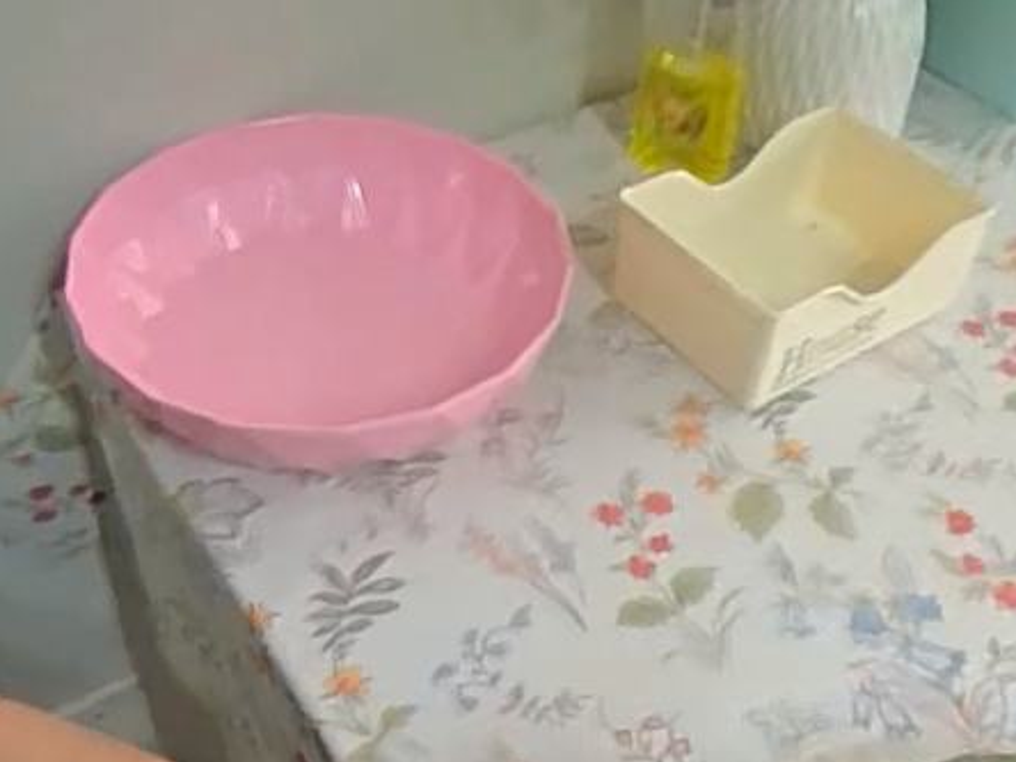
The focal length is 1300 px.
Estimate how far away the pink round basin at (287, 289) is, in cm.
64.2
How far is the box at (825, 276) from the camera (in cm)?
67.0
